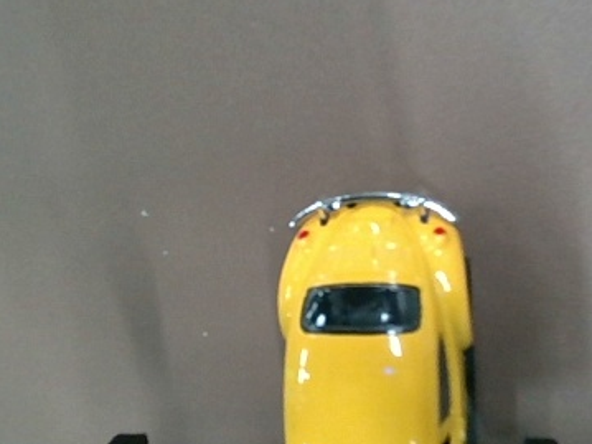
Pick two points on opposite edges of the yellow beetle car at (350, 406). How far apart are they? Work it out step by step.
Physical size ≈ 4.2 cm
Edges: (283, 410), (468, 400)
Size in the image = sqrt((468 - 283)^2 + (410 - 400)^2) = 185 px
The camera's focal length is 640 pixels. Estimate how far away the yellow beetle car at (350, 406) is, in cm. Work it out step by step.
Distance from the camera = focal length * physical size / size in the image = 640 * 4.2 / 185 = 14.5 cm
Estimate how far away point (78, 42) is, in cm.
17.3
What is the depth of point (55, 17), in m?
0.173
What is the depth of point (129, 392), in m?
0.184
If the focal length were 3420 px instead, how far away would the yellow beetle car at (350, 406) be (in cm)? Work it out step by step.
Distance from the camera = focal length * physical size / size in the image = 3420 * 4.2 / 185 = 77.6 cm
